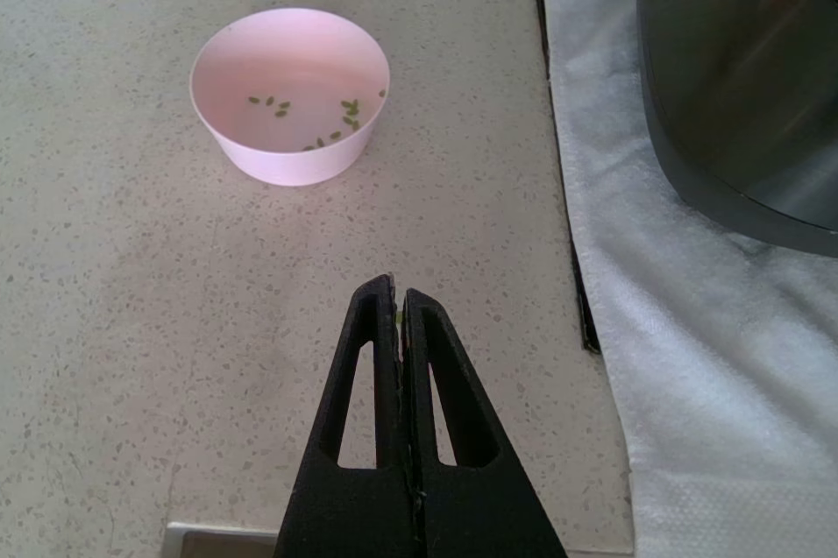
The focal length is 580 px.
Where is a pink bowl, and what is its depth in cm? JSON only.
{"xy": [289, 93], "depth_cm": 39.5}
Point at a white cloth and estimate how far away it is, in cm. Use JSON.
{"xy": [720, 369], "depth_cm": 30.5}
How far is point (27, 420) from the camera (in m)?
0.302
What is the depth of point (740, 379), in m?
0.302
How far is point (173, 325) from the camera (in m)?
0.324
